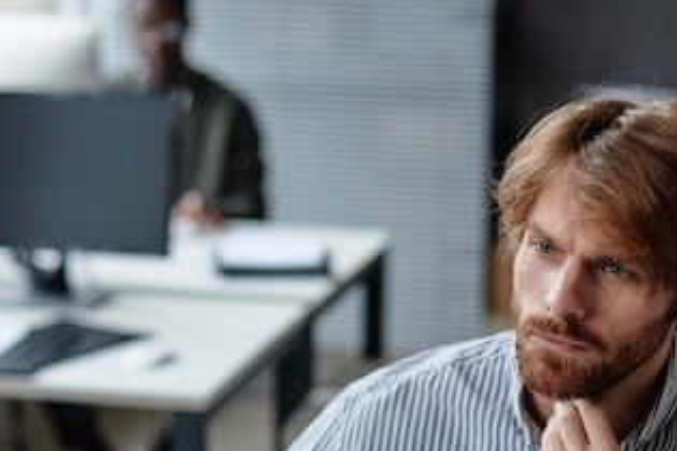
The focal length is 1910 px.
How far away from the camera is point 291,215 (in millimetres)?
6210

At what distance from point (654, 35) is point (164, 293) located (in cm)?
306

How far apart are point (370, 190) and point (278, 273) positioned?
212 centimetres

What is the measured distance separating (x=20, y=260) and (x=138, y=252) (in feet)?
0.93

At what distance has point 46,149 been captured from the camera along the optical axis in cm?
378

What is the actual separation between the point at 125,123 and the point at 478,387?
6.19 ft

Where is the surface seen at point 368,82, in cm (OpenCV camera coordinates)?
(9, -45, 607)

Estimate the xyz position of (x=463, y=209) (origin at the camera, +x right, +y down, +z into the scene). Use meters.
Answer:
(0.39, -0.05, 6.07)

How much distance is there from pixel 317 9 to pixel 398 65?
319mm

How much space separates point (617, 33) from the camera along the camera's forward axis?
655cm

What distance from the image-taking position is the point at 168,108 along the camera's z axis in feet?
12.2

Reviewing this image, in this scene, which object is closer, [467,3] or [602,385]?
[602,385]

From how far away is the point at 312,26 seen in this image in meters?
6.10

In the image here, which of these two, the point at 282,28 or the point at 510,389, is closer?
the point at 510,389

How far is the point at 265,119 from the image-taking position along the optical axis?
6.17m

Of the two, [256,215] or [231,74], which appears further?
[231,74]

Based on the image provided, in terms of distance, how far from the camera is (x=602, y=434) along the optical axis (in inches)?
72.8

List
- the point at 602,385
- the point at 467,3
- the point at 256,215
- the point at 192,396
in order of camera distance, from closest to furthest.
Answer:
the point at 602,385, the point at 192,396, the point at 256,215, the point at 467,3

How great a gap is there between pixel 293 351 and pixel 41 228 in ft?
2.14

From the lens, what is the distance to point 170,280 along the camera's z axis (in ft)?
13.1

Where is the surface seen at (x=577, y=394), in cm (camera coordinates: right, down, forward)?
(24, 17, 190)

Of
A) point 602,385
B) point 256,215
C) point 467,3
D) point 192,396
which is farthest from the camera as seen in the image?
point 467,3

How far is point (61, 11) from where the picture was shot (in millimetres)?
6405
